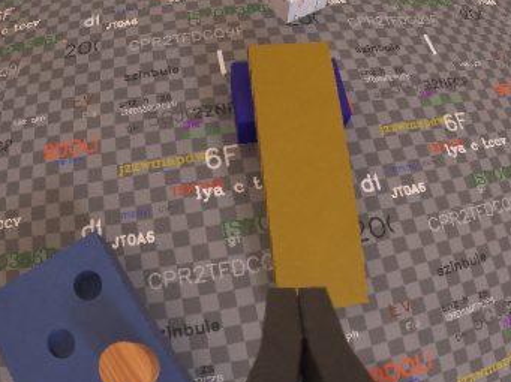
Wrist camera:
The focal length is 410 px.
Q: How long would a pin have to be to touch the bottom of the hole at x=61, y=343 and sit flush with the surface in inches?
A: 0.3
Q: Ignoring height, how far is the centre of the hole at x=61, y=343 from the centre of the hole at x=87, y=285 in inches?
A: 1.5
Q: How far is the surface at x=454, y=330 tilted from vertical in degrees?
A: 90
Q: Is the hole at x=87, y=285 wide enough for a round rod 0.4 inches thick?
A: Yes.
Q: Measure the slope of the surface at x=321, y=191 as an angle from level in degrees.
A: 14
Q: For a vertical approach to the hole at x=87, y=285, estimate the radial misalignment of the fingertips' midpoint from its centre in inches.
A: 4.1
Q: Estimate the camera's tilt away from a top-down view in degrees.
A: 22
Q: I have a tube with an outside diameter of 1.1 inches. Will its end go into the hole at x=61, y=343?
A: No.
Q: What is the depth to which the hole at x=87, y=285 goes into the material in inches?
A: 0.5
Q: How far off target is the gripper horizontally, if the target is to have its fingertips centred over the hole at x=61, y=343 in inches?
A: 4.6
